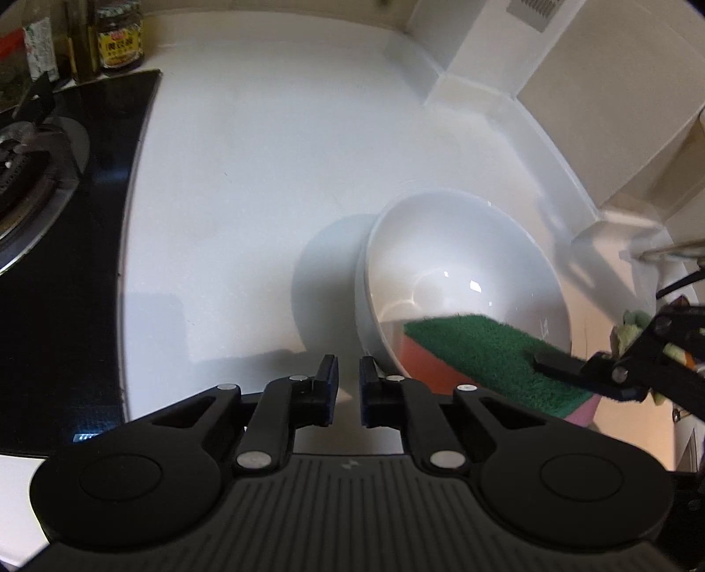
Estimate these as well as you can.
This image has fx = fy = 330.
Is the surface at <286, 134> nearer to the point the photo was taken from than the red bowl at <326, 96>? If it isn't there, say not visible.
not visible

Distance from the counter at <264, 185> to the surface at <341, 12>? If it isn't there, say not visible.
0.36m or so.

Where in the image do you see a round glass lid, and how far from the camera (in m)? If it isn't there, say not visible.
not visible

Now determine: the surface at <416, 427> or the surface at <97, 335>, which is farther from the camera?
Looks like the surface at <97, 335>.

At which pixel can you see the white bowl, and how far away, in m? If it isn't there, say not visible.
<463, 281>, 0.23m

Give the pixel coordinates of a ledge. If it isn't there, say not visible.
<544, 144>

